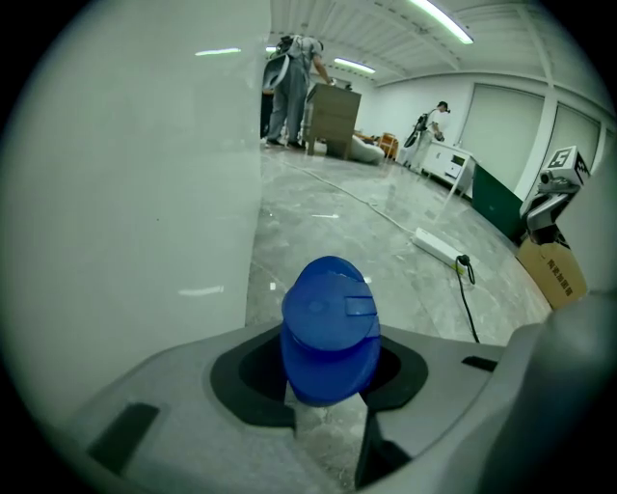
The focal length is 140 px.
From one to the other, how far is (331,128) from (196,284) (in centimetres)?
175.1

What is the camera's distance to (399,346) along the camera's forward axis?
0.07 metres

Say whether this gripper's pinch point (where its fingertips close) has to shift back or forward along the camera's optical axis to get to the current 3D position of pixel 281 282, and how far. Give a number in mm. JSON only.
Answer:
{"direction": "forward", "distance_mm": 162}

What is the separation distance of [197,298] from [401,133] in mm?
5357

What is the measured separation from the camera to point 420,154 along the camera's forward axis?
7.757 feet

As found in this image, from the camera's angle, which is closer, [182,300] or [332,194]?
[182,300]

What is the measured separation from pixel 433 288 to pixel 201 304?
17.73 inches

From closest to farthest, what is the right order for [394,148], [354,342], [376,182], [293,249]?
1. [354,342]
2. [293,249]
3. [376,182]
4. [394,148]

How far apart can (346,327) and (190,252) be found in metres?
0.11

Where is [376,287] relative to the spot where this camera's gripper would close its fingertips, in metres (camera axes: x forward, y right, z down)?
(0.183, 0.127, 0.031)

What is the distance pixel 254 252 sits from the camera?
318 mm

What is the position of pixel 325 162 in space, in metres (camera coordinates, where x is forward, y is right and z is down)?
(1.227, 0.112, -0.777)

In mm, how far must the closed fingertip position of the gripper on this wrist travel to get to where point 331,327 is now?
47

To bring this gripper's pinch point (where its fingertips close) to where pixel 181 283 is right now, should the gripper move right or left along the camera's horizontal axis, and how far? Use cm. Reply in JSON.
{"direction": "left", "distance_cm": 8.9}

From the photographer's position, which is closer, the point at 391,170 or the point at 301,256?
the point at 301,256

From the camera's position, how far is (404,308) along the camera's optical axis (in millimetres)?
259

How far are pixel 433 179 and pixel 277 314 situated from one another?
381.8cm

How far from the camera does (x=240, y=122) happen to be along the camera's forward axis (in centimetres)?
17.6

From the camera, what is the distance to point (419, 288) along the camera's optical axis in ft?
0.99

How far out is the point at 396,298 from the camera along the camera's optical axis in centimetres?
27.5

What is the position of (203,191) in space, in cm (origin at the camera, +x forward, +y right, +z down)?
(10.2, -9.2, -4.7)

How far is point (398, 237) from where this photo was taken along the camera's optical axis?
1.478 ft

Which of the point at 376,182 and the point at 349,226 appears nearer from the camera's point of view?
the point at 349,226

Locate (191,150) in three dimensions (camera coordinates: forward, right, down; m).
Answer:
(0.074, -0.085, -0.067)

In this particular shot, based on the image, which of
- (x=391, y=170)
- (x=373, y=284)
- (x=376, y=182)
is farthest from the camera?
(x=391, y=170)

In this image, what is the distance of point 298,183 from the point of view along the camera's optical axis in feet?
2.24

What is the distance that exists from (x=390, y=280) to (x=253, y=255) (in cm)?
31.8
